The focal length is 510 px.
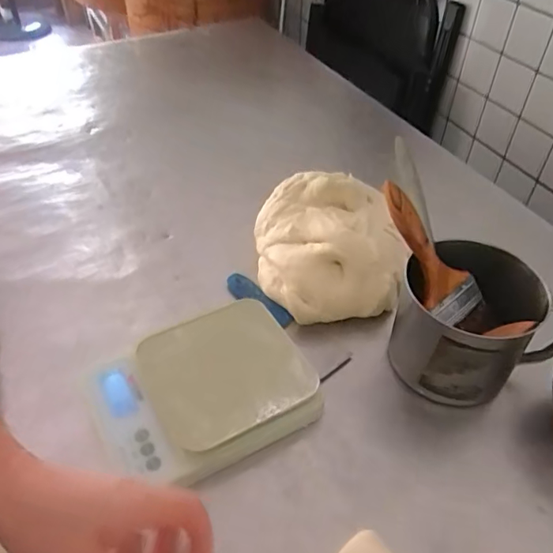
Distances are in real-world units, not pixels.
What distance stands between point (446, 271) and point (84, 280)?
16.03 inches

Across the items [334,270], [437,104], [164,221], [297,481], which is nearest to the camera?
[297,481]

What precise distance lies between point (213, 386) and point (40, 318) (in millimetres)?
227

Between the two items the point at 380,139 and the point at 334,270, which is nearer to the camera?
the point at 334,270

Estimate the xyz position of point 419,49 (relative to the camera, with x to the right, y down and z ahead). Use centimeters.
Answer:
(38.5, -60.9, 135.4)

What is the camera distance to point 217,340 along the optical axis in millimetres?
499

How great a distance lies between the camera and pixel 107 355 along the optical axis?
50.8cm

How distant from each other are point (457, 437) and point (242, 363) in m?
0.213

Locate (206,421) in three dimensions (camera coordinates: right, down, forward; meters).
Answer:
(-0.060, 0.125, 0.436)

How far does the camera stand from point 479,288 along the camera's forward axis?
1.607 feet

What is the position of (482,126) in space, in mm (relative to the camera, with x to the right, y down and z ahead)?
(480, -349, 1178)

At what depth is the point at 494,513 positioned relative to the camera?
422 mm

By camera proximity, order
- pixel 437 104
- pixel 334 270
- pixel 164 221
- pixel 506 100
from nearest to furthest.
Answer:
pixel 334 270 → pixel 164 221 → pixel 506 100 → pixel 437 104

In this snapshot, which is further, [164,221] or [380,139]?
[380,139]

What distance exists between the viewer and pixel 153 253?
24.93 inches

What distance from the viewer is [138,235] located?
65.2cm

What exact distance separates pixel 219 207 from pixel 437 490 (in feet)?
1.484

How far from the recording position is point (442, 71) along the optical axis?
125.3cm

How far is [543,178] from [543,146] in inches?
2.67

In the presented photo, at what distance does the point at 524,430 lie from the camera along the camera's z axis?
482 mm

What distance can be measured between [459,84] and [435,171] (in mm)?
551

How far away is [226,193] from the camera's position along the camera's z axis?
73.0cm

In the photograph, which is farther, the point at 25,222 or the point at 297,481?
the point at 25,222
